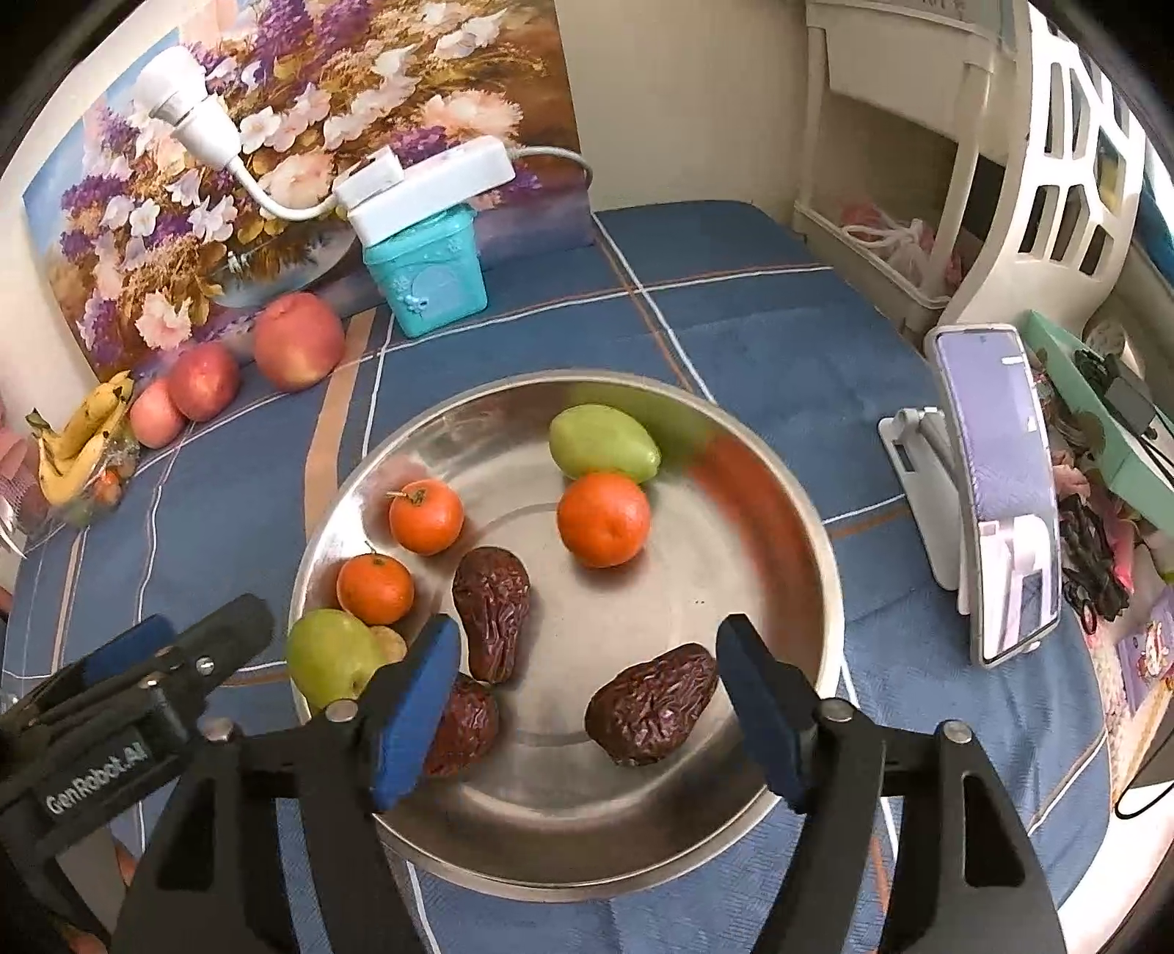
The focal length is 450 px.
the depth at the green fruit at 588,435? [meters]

From the lens, the green fruit at 588,435 is about 0.196 m away.

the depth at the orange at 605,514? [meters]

From the lens, the orange at 605,514 is about 0.175 m away.

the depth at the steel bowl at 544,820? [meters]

From the lens, the steel bowl at 544,820 is about 0.141 m away.

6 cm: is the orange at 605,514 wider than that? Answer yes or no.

no

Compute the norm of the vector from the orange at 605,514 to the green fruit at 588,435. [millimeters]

Straight-line distance, the orange at 605,514 to the green fruit at 588,435: 41 mm.

